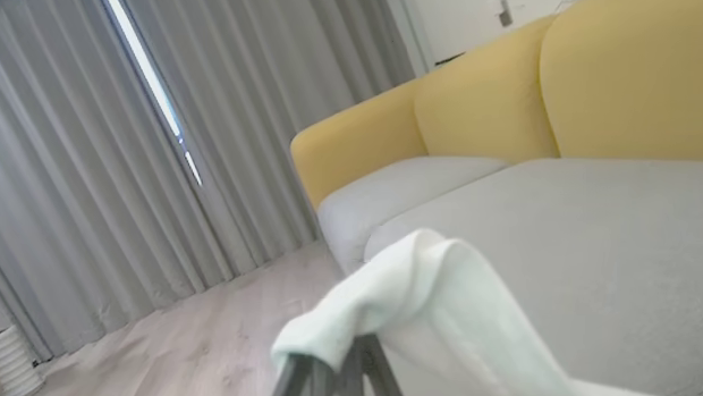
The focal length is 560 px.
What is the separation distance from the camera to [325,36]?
3503 millimetres

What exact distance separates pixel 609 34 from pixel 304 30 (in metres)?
2.523

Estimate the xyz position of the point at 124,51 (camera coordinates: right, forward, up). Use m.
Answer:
(-1.323, 3.349, 0.842)

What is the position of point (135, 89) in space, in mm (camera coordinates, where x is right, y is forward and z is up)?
(-1273, 3366, 634)

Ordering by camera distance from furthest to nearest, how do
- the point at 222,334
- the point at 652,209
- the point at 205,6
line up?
1. the point at 205,6
2. the point at 222,334
3. the point at 652,209

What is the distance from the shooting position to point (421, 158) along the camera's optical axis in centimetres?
244.2

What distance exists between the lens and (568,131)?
1.441m

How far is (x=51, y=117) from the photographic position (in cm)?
330.4

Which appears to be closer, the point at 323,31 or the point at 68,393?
the point at 68,393

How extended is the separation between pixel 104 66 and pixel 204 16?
2.131 feet

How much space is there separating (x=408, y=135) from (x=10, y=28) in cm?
238.3

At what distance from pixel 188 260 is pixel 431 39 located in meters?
1.918

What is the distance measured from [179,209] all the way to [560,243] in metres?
2.993

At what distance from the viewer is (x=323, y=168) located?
2.658 meters

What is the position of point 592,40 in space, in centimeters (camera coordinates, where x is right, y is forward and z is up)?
(50.8, 124.7, 32.7)

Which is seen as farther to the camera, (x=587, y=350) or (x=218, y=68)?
(x=218, y=68)

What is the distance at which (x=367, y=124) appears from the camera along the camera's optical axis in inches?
104.40

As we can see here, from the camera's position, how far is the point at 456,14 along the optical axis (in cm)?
262.9

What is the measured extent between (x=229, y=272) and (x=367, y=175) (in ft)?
4.362

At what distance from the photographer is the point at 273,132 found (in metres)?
3.491

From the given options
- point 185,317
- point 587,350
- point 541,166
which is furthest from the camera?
point 185,317

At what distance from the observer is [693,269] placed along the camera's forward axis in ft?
1.857

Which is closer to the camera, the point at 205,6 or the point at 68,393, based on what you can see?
the point at 68,393
